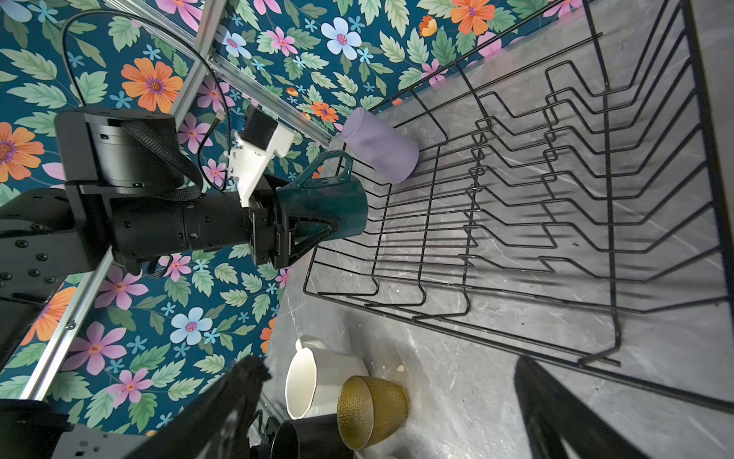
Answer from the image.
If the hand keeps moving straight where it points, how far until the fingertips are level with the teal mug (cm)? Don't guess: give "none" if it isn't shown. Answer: 23.6cm.
